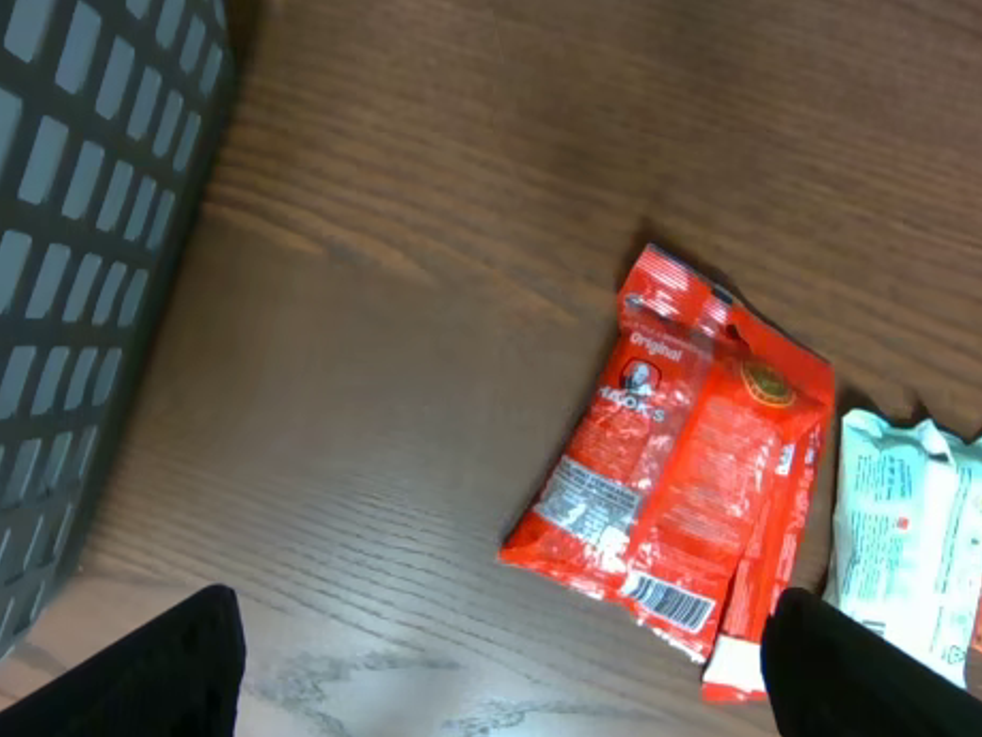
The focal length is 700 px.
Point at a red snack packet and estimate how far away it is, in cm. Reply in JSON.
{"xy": [675, 494], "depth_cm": 31.3}
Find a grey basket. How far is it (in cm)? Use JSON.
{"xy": [16, 112], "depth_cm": 19.1}
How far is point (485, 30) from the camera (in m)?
0.35
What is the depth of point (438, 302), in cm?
35.0
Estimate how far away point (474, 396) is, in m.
0.35
